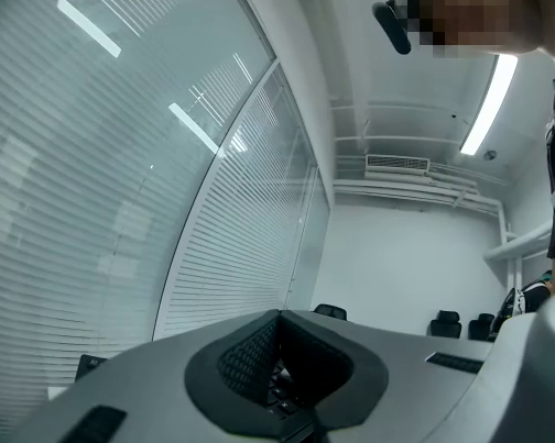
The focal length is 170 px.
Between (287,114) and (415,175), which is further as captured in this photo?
(415,175)

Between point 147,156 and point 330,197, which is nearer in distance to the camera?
point 147,156

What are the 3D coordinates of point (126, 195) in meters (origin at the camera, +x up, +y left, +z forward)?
(0.067, 0.357, 0.311)

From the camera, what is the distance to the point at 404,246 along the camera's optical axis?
2.043 metres

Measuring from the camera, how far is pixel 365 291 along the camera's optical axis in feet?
6.497

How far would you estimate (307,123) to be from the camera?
4.127 ft

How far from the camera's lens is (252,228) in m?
0.803

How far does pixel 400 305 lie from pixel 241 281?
7.326 ft

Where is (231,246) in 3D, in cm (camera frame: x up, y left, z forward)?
(-10.6, 19.3, 67.9)

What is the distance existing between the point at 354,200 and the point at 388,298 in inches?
61.55

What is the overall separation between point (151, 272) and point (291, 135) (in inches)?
43.82

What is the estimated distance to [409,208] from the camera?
2.238m

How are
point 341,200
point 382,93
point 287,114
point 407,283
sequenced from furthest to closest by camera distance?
point 341,200, point 407,283, point 382,93, point 287,114

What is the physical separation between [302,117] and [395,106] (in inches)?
55.58

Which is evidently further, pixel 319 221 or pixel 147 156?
pixel 319 221

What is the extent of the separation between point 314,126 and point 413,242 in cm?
211.1

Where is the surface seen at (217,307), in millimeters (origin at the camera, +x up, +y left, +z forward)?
(-357, 251, 618)

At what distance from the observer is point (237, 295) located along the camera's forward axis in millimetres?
734

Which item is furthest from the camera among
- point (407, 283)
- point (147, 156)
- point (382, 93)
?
point (407, 283)

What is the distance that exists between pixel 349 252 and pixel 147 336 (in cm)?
237.5

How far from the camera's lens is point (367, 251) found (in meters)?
2.183

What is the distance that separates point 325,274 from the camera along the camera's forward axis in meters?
2.219

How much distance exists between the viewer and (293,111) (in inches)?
42.32
